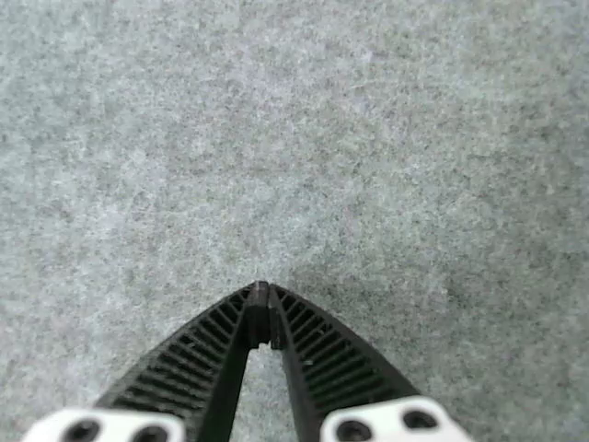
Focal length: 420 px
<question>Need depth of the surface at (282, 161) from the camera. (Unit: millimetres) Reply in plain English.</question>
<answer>The surface at (282, 161) is at a depth of 139 mm.</answer>
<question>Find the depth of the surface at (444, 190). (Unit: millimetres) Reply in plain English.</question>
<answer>The camera sees the surface at (444, 190) at a depth of 130 mm.</answer>
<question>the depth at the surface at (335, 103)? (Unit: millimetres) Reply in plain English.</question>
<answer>Seen from the camera, the surface at (335, 103) lies at a depth of 138 mm.</answer>
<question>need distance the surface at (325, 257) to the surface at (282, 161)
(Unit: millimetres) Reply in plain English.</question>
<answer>The actual distance between the surface at (325, 257) and the surface at (282, 161) is close to 34 mm.</answer>
